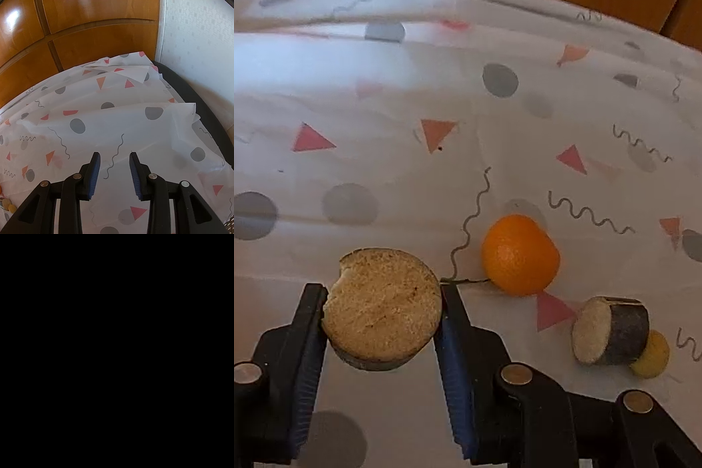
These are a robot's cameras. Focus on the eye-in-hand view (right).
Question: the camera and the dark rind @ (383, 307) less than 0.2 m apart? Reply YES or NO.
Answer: YES

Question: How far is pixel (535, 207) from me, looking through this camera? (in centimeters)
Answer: 25.5

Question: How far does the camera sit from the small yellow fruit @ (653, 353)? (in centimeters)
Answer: 19.7

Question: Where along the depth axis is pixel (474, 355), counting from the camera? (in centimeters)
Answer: 9.0

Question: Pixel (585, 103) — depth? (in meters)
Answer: 0.332

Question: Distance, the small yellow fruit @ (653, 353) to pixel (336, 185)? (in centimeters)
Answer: 19.5

